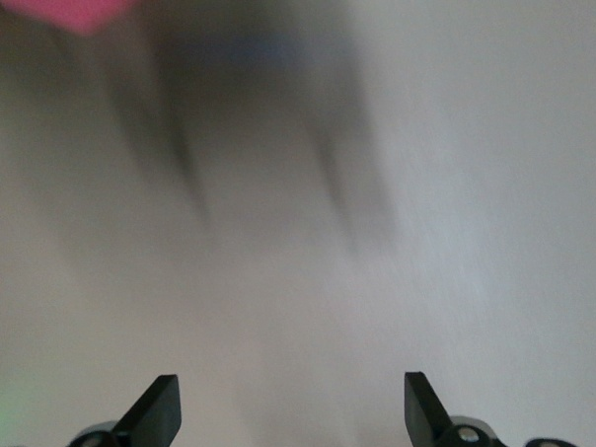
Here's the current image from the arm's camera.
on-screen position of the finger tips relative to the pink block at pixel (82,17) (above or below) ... below
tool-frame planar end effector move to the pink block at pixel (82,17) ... 5.4in to the left, 7.5in up
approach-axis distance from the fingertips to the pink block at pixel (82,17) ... 3.9in
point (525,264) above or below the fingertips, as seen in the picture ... above
